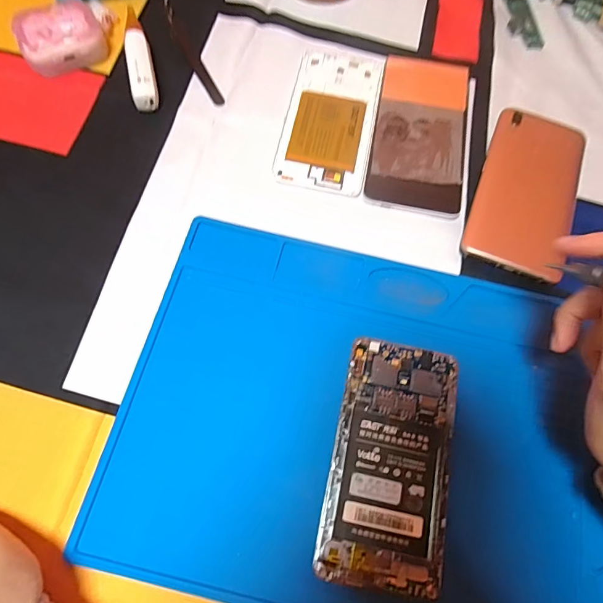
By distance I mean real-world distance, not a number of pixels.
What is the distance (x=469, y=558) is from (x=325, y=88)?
36.7cm

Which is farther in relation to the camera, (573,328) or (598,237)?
(573,328)

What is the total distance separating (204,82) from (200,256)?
0.17 meters

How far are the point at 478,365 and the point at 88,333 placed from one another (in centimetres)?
26.1

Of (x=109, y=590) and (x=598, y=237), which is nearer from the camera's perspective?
(x=598, y=237)

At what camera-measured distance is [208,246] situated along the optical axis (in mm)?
305

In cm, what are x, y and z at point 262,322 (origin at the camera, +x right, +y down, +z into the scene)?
(-2.7, 1.5, 29.4)

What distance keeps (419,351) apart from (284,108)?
8.93 inches

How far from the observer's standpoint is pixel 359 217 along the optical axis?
1.048 feet

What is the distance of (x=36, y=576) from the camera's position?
200mm

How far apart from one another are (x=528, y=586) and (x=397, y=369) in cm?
14.4

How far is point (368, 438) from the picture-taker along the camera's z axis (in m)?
0.25

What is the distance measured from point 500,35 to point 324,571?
1.540 feet

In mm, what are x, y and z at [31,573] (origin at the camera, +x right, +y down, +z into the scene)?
(-130, 131, 200)

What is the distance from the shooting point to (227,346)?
0.946 feet

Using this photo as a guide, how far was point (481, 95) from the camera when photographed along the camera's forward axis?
37.8 centimetres

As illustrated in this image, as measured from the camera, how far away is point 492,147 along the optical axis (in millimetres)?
349

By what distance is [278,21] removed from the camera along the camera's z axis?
402mm

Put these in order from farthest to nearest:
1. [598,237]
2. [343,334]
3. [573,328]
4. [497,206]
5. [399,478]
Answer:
[497,206]
[343,334]
[399,478]
[573,328]
[598,237]

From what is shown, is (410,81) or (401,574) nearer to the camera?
(401,574)

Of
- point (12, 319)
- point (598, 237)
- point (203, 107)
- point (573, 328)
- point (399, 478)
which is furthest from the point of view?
point (12, 319)

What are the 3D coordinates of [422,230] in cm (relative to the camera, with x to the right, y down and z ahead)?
(9.2, -5.3, 31.8)

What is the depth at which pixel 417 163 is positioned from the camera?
33.2cm
